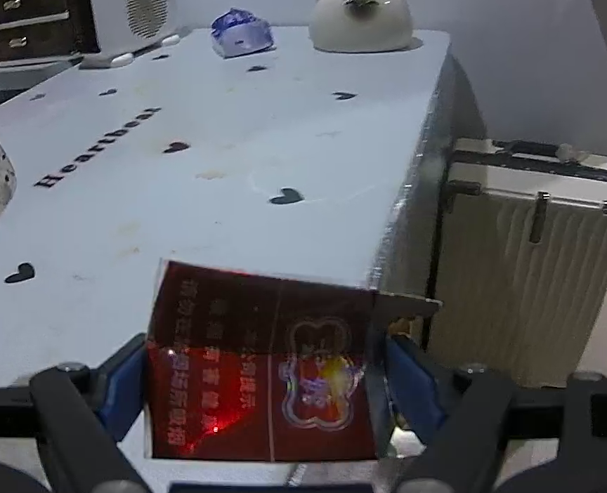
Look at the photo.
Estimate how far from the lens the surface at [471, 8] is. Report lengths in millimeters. It's roughly 891 mm from the lens.
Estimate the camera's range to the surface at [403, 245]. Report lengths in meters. Around 0.460 m.
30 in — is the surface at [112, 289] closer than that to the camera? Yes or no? Yes.
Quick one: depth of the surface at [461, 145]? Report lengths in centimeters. 99.2 cm or so.
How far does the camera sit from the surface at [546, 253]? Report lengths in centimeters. Depth: 87.1 cm.
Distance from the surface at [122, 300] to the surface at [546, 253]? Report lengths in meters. About 0.774 m, straight-line.
